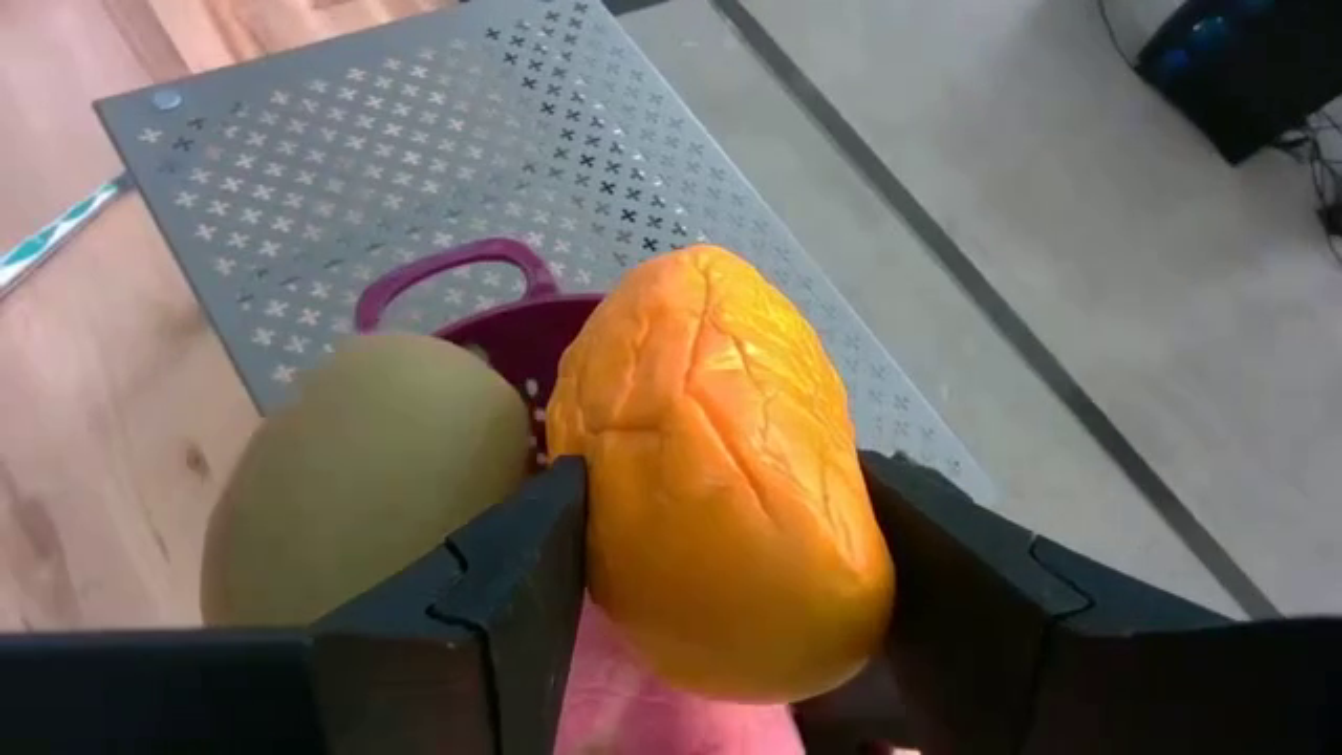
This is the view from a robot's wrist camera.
### Teleop here, how wide is the orange fruit so I can set the jaws, in mm?
38 millimetres

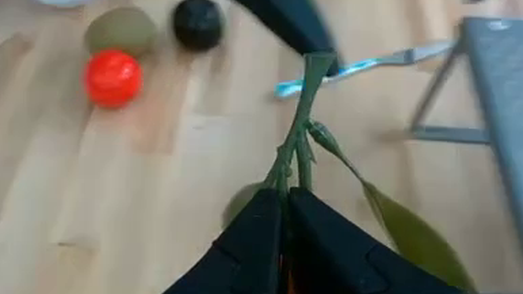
### Teleop here, how wide is the red ball at <111, 79> so I can set the jaws, in mm?
50 millimetres

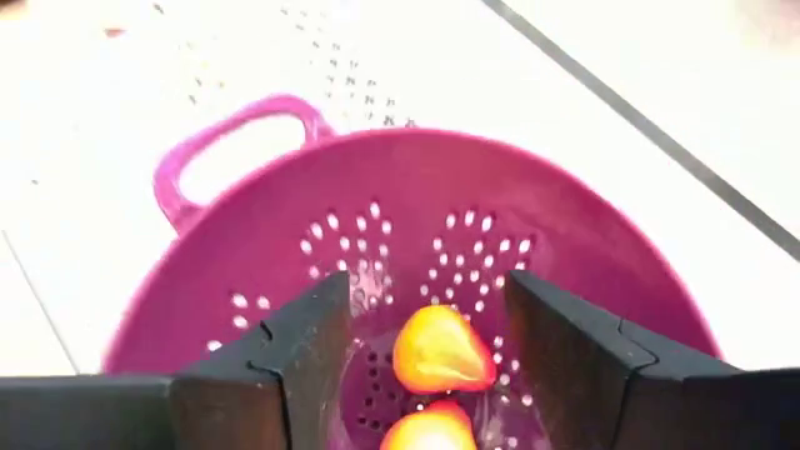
### Teleop here, how wide is the small orange-yellow round fruit at <443, 361> so I can set the jaws, in mm?
34 millimetres

